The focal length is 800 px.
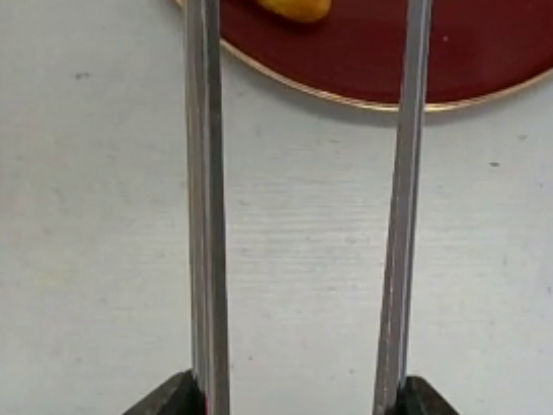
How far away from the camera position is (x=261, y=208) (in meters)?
0.426

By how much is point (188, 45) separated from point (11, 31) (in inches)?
3.67

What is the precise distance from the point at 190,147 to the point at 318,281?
97mm

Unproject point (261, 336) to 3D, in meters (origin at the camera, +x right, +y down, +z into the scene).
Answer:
(-0.008, 0.068, 0.416)

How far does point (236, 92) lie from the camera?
43.5 cm

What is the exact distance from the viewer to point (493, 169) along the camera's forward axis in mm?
428

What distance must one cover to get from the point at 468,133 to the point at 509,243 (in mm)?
63

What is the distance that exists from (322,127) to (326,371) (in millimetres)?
130

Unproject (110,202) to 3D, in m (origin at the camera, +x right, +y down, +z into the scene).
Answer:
(-0.086, -0.002, 0.427)

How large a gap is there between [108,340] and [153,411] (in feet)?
1.003

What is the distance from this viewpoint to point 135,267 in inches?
16.61

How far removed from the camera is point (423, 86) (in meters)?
0.425

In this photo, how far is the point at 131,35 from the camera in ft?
1.442

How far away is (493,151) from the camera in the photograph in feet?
1.409

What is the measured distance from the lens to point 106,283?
16.57 inches

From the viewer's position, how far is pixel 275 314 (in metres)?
0.418

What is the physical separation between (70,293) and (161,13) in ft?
0.511

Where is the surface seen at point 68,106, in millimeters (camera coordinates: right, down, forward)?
(-108, -51, 434)
